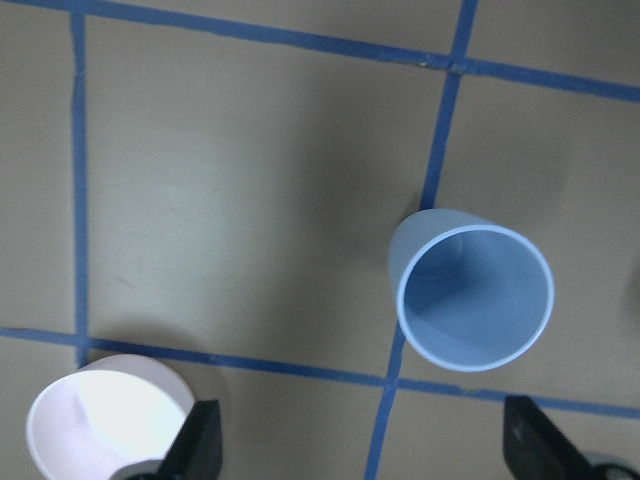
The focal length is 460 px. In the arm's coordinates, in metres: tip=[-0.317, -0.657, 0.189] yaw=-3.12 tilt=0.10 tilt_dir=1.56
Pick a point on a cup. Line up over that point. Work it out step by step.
Cup: pixel (472, 284)
Spot straight below the gripper: (342, 267)
Error right in the image: about 0.084 m
Error up in the image: about -0.004 m
Image right, in the arm's axes = (cos(yaw), sin(yaw)) = (cos(-3.12), sin(-3.12)) = (-1.000, -0.022)
Image up, in the arm's axes = (-sin(yaw), cos(yaw)) = (0.022, -1.000)
Move = error right * image right + error up * image up = 0.084 * (-1.000, -0.022) + (-0.004) * (0.022, -1.000) = (-0.084, 0.002) m
Target = tip + move = (-0.317, -0.657) + (-0.084, 0.002) = (-0.401, -0.655) m
Distance to move = sqrt((-0.084)^2 + 0.002^2) = 0.084 m
Lined up before the move (within 0.02 m)? 0.084 >= 0.02, so no
